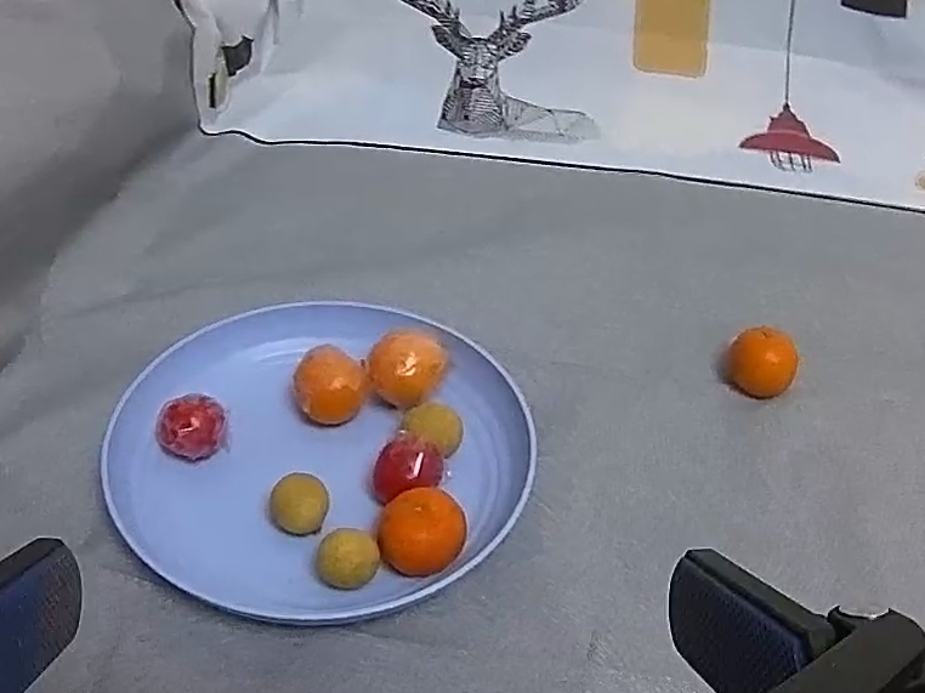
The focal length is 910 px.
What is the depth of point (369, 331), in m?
0.48
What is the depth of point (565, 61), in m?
0.70
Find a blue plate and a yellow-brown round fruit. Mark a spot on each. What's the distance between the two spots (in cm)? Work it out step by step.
Blue plate: at (193, 524), depth: about 39.9 cm
Yellow-brown round fruit: at (430, 421), depth: about 42.1 cm
Difference across the image: about 11.7 cm
Depth difference = 42.1 - 39.9 = 2.2 cm
Straight-line distance = sqrt(difference across the image^2 + depth difference^2) = sqrt(11.7^2 + 2.2^2) = 11.9 cm
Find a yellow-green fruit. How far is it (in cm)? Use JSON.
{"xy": [348, 557], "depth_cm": 36.3}
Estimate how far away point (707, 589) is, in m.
0.12
